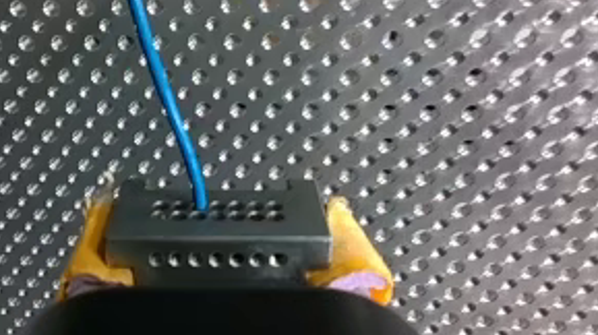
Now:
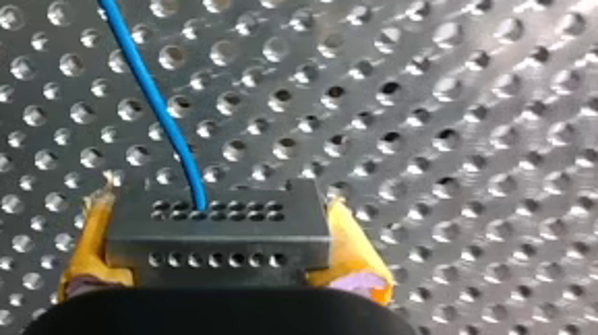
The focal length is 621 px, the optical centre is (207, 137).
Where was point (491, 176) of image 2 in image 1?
[534, 208]
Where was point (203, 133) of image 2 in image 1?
[326, 161]
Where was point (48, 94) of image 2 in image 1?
[218, 126]
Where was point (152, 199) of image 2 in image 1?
on the gripper
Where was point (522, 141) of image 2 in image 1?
[559, 187]
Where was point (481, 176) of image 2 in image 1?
[526, 207]
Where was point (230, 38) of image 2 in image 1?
[355, 101]
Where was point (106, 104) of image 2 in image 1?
[259, 137]
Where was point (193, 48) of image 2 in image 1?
[327, 106]
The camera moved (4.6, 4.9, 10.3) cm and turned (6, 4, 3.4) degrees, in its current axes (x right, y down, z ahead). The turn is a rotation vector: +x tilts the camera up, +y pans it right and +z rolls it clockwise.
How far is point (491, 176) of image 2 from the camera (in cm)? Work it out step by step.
Match in image 1: (534, 208)
Lens distortion: small
With the camera's turn undone = (534, 208) rotated by (-6, -4, -3.4) degrees = (491, 253)
Shift in y = 253 - 176 = 77 px
Pixels from centre = 253 - 137 = 116 px
Depth = (focal length * move down - pixels from centre * move ahead) / shift = (621 * 4.9 - 116 * 10.3) / 77 = (3042.9 - 1194.8) / 77 = 1848.1 / 77 = 24.0 cm
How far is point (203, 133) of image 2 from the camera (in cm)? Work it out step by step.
Match in image 1: (326, 161)
Lens distortion: small
With the camera's turn undone = (326, 161) rotated by (-6, -4, -3.4) degrees = (286, 220)
Shift in y = 220 - 133 = 87 px
Pixels from centre = 220 - 137 = 83 px
Depth = (focal length * move down - pixels from centre * move ahead) / shift = (621 * 4.9 - 83 * 10.3) / 87 = (3042.9 - 854.9) / 87 = 2188 / 87 = 25.1 cm
